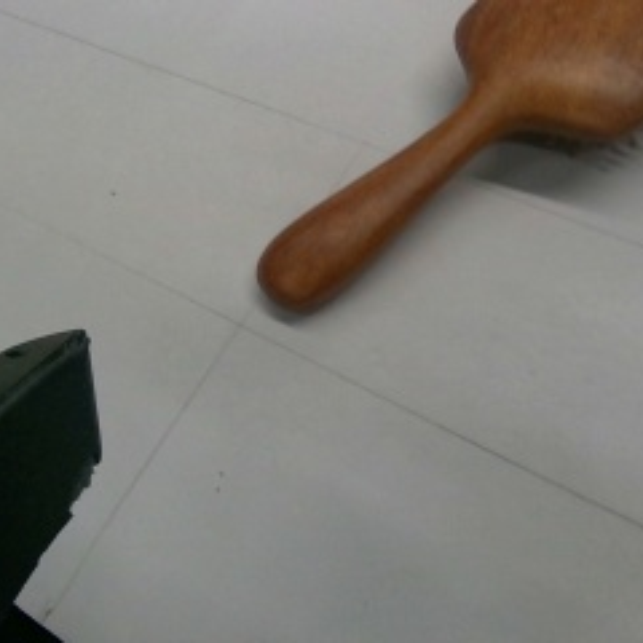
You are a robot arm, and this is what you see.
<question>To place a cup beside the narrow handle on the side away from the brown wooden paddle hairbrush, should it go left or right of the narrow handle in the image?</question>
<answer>left</answer>
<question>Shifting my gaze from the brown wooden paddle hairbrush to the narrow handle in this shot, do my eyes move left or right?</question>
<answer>left</answer>
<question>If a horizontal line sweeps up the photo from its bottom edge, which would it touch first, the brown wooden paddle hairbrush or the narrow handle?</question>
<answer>the narrow handle</answer>
